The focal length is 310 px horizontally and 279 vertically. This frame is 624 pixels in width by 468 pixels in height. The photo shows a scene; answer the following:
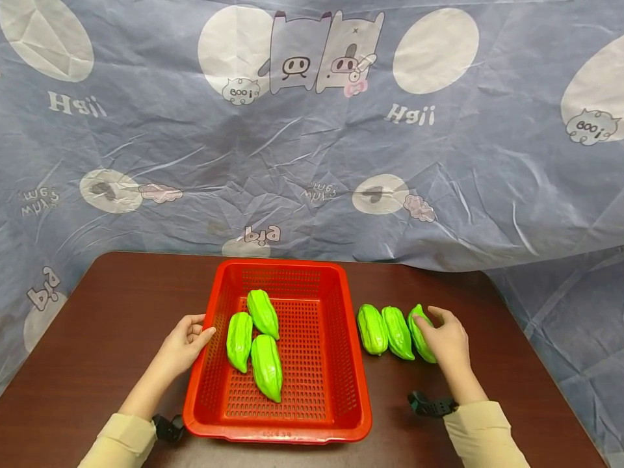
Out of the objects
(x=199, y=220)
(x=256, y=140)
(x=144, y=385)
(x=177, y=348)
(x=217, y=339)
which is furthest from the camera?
(x=199, y=220)

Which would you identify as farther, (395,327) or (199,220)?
(199,220)

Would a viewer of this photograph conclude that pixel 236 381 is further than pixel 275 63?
Yes

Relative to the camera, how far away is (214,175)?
653 mm

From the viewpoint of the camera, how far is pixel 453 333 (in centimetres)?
50.5

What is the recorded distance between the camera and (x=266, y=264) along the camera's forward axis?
0.671 meters

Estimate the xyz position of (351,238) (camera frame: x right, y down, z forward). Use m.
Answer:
(0.108, 0.015, 0.874)

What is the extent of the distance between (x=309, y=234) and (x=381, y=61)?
0.466m

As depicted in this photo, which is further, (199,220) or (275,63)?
(199,220)

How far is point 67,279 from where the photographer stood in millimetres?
666

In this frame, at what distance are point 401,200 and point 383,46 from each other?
1.188 ft

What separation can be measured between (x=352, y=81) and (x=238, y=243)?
1.660ft

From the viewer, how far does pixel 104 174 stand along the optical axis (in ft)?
2.047

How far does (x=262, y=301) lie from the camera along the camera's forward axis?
64.2 cm

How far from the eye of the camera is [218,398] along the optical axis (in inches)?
19.96

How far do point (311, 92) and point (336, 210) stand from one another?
32.6cm

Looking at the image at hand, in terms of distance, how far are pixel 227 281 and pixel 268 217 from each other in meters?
0.225

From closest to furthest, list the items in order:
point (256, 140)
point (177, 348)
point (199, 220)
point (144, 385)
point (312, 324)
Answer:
point (144, 385) < point (177, 348) < point (256, 140) < point (312, 324) < point (199, 220)

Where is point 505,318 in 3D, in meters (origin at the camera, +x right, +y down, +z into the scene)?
(0.419, 0.204, 0.716)

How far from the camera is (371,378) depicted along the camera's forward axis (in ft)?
1.992

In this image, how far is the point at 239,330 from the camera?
57.9 cm

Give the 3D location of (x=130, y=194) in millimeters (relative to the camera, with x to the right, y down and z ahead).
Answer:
(-419, -102, 674)

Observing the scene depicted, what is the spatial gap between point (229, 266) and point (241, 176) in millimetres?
222
